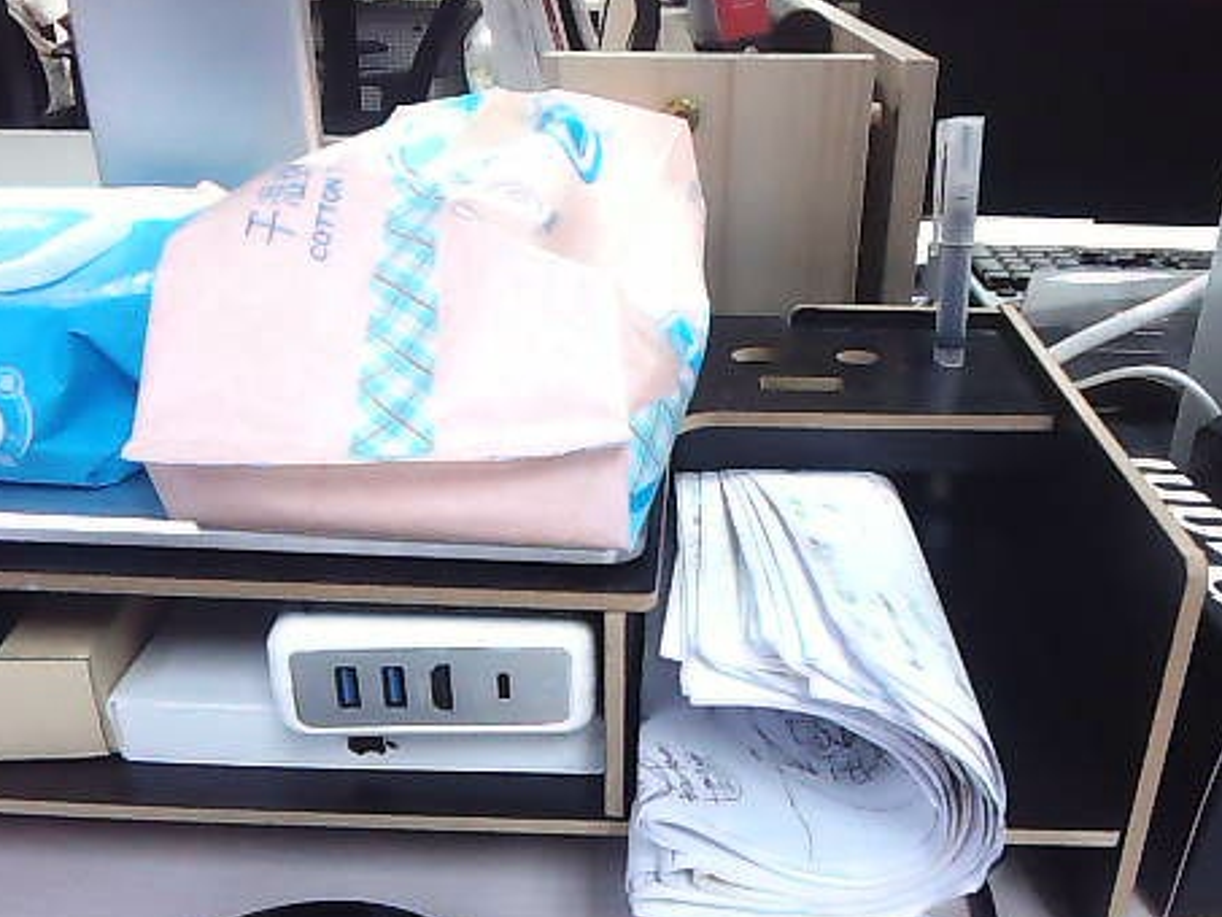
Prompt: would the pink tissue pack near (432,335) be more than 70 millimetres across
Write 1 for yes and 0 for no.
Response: 1

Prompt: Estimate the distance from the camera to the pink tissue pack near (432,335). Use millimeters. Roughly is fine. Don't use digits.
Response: two hundred sixty-four millimetres

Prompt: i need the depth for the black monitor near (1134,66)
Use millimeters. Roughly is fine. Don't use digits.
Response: six hundred sixty-seven millimetres

